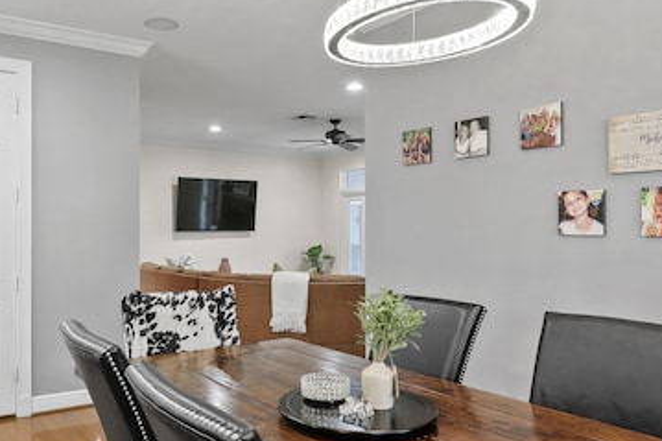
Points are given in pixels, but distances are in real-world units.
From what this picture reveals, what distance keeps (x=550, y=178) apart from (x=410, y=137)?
0.96 meters

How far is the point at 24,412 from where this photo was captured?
3.56m

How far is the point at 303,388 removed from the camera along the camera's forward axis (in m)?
1.78

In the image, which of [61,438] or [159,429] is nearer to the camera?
[159,429]

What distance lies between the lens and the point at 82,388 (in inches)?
153

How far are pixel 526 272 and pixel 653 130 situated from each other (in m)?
0.85

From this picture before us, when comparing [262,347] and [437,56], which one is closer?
[437,56]

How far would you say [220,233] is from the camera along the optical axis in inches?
347

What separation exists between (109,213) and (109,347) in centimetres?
283

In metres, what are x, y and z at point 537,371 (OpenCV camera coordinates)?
(0.69, 0.52, 2.08)

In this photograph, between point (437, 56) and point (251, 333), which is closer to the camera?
point (437, 56)

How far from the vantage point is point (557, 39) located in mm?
2985

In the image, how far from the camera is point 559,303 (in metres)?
2.93

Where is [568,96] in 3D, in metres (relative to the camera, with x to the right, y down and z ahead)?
(1.10, -0.58, 2.93)

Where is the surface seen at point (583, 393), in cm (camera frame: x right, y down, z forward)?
(79, 55, 196)

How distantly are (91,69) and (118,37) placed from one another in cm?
30

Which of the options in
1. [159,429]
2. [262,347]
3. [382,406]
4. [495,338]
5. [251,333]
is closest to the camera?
[159,429]

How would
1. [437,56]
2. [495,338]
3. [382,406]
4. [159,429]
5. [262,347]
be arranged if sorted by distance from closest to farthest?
[159,429], [382,406], [437,56], [262,347], [495,338]

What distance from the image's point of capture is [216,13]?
365 centimetres

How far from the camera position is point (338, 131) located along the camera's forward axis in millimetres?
6894

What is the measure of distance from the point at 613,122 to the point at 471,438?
5.78ft

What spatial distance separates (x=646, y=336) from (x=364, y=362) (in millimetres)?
939

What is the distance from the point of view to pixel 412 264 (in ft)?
12.0
